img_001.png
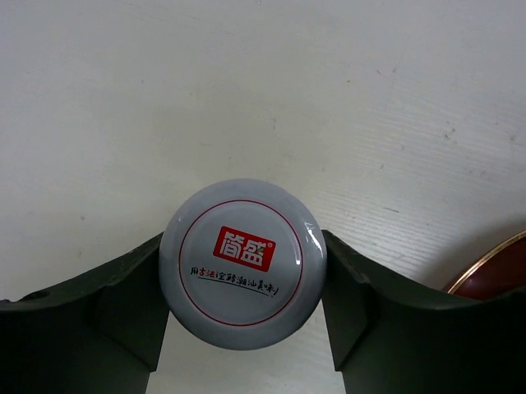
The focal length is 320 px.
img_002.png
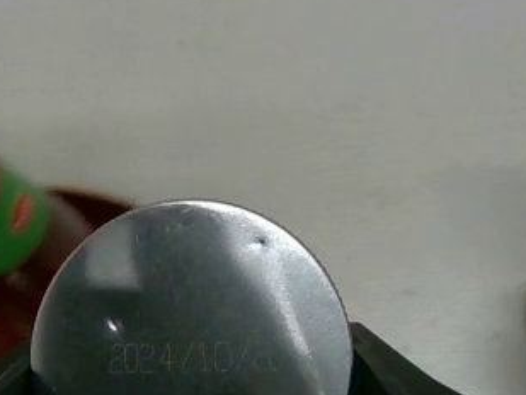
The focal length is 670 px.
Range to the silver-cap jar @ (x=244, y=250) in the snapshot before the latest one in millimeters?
The silver-cap jar @ (x=244, y=250) in the snapshot before the latest one appears at a camera distance of 111 millimeters.
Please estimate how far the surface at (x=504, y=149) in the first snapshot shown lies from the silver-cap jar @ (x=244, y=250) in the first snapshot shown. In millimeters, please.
From the surface at (x=504, y=149) in the first snapshot shown to the silver-cap jar @ (x=244, y=250) in the first snapshot shown it is 208 millimeters.
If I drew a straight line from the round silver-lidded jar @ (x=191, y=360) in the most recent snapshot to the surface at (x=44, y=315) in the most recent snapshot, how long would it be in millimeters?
Going straight from the round silver-lidded jar @ (x=191, y=360) in the most recent snapshot to the surface at (x=44, y=315) in the most recent snapshot covers 27 millimeters.
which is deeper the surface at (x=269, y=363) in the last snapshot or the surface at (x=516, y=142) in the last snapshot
Of the surface at (x=269, y=363) in the last snapshot and the surface at (x=516, y=142) in the last snapshot, the one with the larger depth is the surface at (x=516, y=142) in the last snapshot.
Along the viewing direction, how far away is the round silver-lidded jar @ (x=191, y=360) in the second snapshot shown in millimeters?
Seen from the camera, the round silver-lidded jar @ (x=191, y=360) in the second snapshot shown lies at a depth of 111 millimeters.
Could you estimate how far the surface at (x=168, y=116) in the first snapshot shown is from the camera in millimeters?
Looking through the camera, the surface at (x=168, y=116) in the first snapshot shown is about 227 millimeters away.
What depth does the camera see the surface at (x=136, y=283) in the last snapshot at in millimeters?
The surface at (x=136, y=283) in the last snapshot is at a depth of 114 millimeters.
